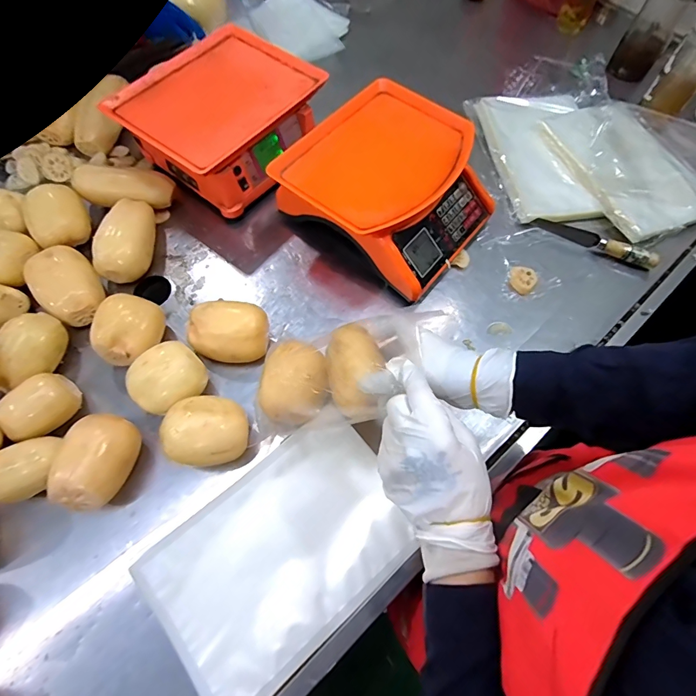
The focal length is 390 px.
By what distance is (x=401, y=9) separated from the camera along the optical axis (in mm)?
889

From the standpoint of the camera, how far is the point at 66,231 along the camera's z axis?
603 millimetres

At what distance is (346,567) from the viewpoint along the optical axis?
1.479 ft

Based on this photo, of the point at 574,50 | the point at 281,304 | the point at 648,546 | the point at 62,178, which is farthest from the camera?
the point at 574,50

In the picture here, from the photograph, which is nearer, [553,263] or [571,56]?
[553,263]

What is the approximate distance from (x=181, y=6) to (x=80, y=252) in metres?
0.508

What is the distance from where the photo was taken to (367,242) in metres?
0.586

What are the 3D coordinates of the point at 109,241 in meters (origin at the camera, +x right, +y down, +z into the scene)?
(-0.356, -0.159, 0.587)

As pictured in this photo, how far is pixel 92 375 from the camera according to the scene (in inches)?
22.70

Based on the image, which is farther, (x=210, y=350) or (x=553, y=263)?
(x=553, y=263)

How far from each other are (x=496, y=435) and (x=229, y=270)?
48.3 centimetres

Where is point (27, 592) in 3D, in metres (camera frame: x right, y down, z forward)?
(-0.372, 0.284, 0.457)

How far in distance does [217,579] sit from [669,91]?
110.2 cm

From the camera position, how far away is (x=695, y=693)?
0.148 metres

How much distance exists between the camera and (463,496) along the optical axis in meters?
0.309

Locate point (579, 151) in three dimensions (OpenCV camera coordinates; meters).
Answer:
(0.419, -0.357, 0.712)

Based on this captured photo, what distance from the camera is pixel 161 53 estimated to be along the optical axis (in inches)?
30.30

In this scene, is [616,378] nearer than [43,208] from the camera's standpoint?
Yes

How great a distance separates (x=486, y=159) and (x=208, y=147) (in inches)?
19.54

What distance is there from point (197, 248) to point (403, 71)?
613 mm

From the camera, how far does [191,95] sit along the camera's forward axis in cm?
63.8

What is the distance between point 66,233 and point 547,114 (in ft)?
2.872

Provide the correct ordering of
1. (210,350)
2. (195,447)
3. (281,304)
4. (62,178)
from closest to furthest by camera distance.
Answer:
(195,447) → (210,350) → (281,304) → (62,178)
